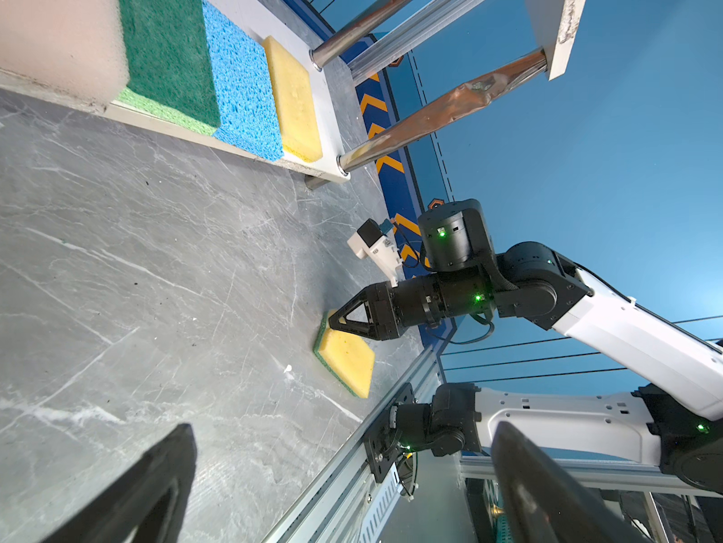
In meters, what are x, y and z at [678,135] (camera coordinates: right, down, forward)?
(0.583, -0.234, 0.591)

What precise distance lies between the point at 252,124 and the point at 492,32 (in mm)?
703

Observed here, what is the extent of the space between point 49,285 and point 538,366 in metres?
0.838

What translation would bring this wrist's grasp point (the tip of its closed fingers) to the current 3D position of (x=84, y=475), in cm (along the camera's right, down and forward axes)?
(-16.9, 7.1, 9.0)

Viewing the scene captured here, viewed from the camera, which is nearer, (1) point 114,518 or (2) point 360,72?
(1) point 114,518

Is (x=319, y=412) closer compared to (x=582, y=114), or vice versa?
(x=319, y=412)

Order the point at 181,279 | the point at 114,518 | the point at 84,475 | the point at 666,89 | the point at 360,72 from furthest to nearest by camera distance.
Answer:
the point at 360,72 → the point at 666,89 → the point at 181,279 → the point at 84,475 → the point at 114,518

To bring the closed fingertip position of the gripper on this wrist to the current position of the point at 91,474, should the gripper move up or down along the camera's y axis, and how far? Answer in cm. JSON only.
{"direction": "down", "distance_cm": 7.3}

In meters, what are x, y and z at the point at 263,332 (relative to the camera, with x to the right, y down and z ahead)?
(-0.111, 0.064, 0.336)

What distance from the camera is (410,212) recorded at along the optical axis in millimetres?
809

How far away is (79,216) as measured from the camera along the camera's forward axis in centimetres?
21.0

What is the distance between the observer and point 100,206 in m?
0.223

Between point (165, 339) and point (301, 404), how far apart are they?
17.8cm

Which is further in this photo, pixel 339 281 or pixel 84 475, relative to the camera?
pixel 339 281

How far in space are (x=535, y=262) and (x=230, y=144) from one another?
323 millimetres

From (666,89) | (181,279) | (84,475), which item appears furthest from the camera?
(666,89)

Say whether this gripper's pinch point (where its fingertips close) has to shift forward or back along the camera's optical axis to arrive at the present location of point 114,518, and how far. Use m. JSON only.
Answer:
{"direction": "back", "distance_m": 0.035}

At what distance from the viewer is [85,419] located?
190 mm

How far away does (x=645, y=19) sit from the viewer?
59.4cm

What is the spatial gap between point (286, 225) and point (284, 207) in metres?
0.026

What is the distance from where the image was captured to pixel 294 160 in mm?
349

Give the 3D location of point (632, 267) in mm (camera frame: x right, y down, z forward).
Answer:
(540, -8, 638)

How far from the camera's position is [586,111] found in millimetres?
646

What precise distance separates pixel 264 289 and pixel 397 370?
360 millimetres

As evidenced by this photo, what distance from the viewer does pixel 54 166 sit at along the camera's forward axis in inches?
8.02

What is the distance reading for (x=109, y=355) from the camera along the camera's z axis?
0.683 feet

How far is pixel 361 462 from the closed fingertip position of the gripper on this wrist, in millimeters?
403
